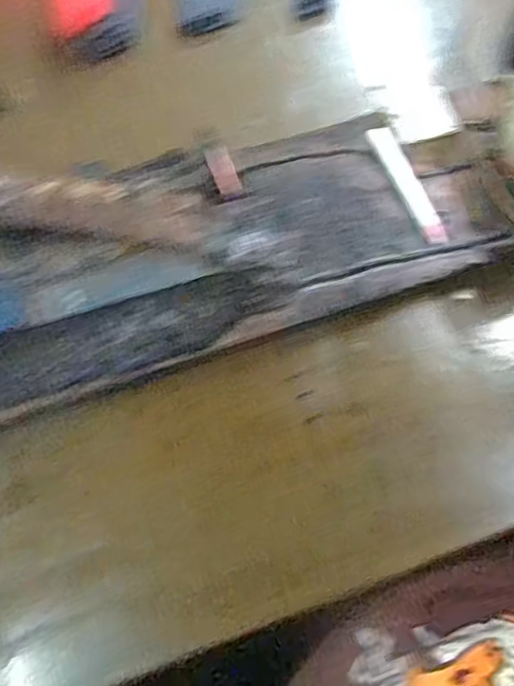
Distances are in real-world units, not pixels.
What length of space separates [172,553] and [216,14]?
45.0 cm

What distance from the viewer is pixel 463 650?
0.284 metres

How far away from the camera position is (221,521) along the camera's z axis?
42.0 cm

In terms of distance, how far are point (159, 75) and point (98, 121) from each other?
0.069 metres

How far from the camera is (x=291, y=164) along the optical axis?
0.453 meters

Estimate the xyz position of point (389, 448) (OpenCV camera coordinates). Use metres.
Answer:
(0.092, 0.069, 0.426)

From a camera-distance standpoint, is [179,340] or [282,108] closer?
[179,340]

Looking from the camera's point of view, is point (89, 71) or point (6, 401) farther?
point (89, 71)

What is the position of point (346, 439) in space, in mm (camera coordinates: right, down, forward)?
(63, 63, 429)

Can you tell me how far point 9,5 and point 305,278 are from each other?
38.6cm

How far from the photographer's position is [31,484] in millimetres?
431

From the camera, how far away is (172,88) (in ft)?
1.731

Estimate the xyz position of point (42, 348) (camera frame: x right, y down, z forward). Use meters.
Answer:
(-0.136, 0.001, 0.411)

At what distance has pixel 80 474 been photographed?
1.417 ft

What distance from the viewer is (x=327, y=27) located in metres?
0.523

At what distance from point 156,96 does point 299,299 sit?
24.8cm

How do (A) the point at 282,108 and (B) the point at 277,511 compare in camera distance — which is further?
(A) the point at 282,108

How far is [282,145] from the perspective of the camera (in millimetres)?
464

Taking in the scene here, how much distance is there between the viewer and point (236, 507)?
16.61 inches

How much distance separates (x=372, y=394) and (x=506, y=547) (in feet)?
0.439

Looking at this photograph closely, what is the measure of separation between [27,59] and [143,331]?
0.979 feet
